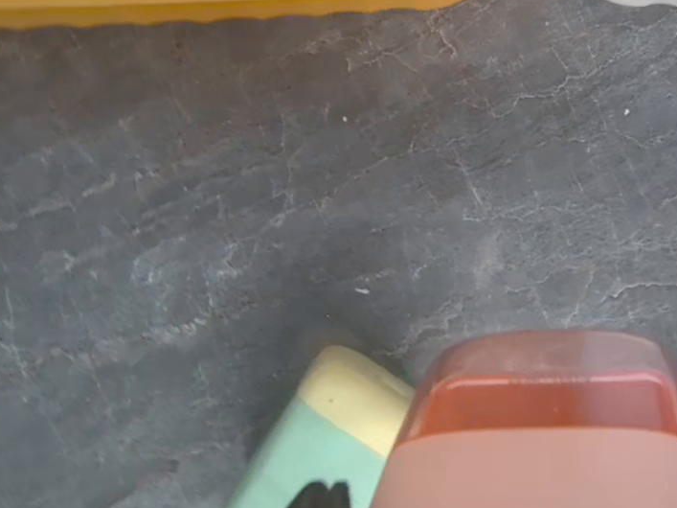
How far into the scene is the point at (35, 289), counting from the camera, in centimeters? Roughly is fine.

30

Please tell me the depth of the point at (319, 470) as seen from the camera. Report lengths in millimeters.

218

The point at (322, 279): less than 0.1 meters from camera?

No

